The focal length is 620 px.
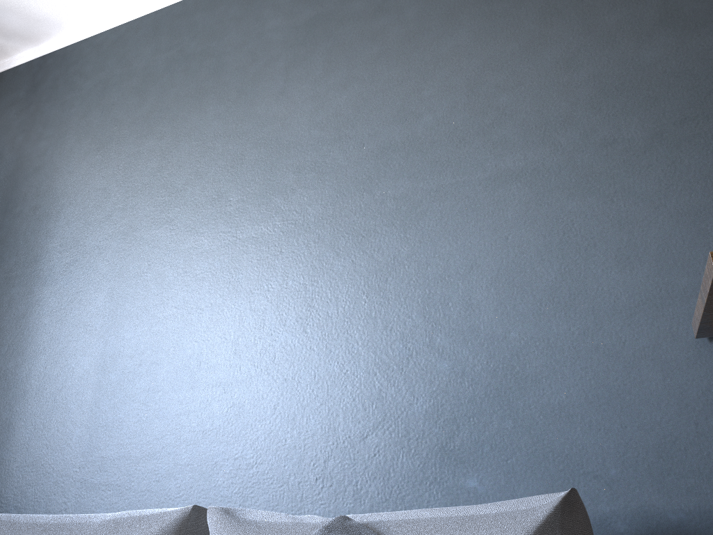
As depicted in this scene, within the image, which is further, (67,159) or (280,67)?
(67,159)

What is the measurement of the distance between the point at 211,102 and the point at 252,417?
50.8 inches

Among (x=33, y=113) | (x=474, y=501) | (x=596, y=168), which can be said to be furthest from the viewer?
(x=33, y=113)

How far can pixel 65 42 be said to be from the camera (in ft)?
9.93

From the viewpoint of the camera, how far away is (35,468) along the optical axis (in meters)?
2.16

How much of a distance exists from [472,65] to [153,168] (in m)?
1.29

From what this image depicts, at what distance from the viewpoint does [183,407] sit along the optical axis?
2.00 meters

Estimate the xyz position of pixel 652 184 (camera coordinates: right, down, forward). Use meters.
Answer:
(0.79, -0.25, 1.65)

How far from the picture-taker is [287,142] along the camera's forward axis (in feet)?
7.29

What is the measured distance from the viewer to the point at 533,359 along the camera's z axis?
1.61m

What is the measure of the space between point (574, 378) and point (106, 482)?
1500mm

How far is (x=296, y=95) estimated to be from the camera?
228cm

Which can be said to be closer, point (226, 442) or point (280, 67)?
point (226, 442)

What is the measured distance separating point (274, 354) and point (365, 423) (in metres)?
0.38

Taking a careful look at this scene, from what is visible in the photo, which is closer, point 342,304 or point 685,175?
point 685,175

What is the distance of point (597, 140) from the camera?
1754mm

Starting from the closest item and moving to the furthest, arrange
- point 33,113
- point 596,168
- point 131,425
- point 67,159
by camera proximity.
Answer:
point 596,168, point 131,425, point 67,159, point 33,113

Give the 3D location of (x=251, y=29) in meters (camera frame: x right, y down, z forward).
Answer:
(-0.43, -1.01, 2.52)

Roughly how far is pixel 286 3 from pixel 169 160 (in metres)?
0.79

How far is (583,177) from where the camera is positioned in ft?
5.68

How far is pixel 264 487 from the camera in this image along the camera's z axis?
5.86 ft

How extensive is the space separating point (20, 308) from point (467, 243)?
1823mm

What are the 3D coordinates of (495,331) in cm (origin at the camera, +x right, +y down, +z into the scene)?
(38, 15, 168)
